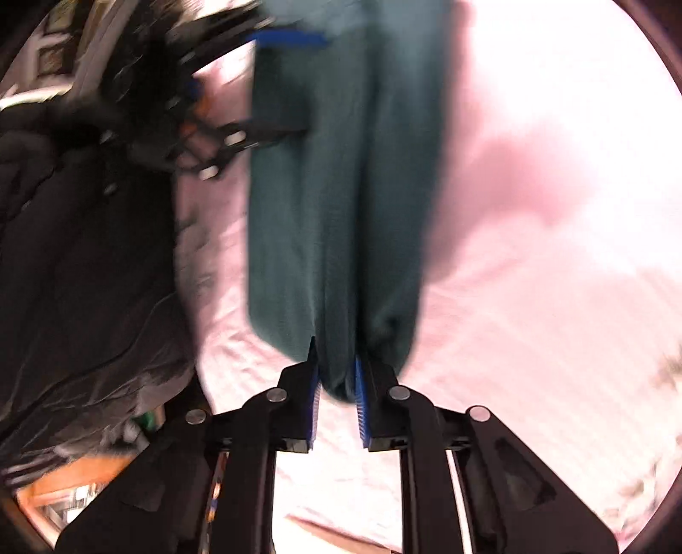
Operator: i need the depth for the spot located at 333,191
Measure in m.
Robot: 0.139 m.
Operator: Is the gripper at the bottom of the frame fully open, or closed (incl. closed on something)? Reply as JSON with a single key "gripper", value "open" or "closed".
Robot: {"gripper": "closed"}
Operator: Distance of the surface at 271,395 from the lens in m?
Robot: 0.079 m.
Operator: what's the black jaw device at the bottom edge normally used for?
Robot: gripping and picking things up
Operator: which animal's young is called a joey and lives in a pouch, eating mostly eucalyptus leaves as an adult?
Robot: koala
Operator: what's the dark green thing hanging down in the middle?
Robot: a piece of folded fabric
